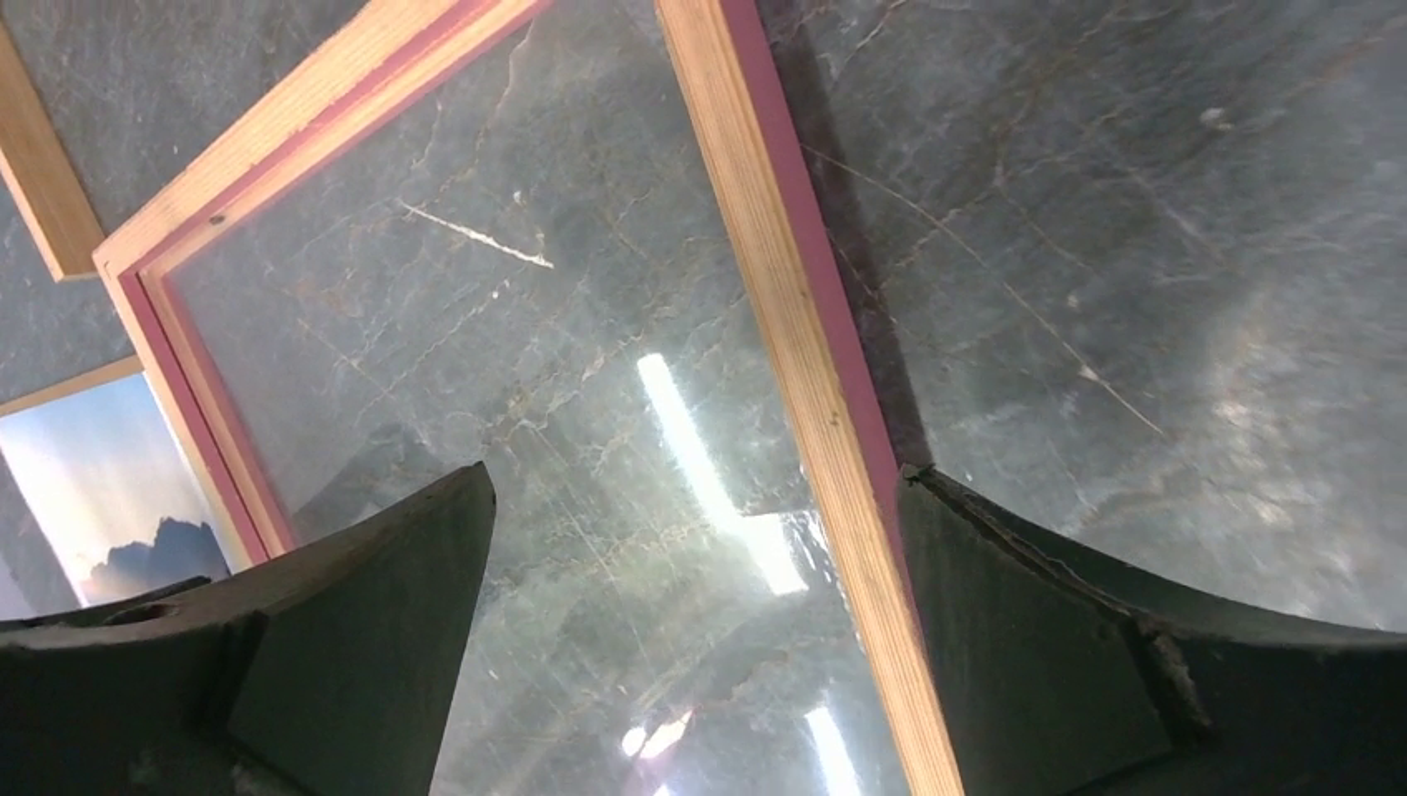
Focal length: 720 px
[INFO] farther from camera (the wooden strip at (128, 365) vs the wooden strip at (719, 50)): the wooden strip at (128, 365)
